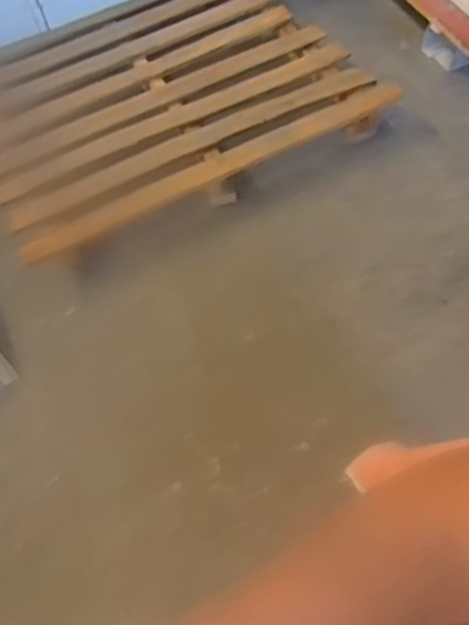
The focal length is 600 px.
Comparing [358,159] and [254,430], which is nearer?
[254,430]

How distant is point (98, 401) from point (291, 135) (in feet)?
2.69

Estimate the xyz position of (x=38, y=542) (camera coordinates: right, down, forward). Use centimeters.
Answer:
(-41.6, 49.0, 126.1)

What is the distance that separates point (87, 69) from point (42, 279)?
625 millimetres

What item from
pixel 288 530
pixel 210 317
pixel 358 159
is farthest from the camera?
pixel 358 159

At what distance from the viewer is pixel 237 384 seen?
4.252 feet

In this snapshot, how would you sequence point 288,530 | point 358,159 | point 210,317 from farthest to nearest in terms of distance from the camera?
point 358,159
point 210,317
point 288,530

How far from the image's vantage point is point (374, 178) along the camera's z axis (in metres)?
1.54

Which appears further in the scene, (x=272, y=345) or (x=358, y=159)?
(x=358, y=159)

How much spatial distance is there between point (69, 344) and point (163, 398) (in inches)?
10.24

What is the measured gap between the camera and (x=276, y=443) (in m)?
1.26

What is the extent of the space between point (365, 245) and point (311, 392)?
15.65 inches

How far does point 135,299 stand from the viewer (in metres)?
1.39

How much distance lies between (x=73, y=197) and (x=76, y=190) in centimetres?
2.2

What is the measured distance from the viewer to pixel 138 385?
1332 millimetres

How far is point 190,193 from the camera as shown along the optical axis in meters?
1.50

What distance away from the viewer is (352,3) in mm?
1905

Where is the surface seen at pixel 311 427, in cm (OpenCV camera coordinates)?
(16.3, 24.3, 126.8)

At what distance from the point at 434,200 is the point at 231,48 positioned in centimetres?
72.1

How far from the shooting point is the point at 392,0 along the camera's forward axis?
5.899ft

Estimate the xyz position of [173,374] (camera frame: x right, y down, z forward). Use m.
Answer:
(-0.134, 0.138, 1.319)

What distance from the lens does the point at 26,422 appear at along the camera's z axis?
52.05 inches
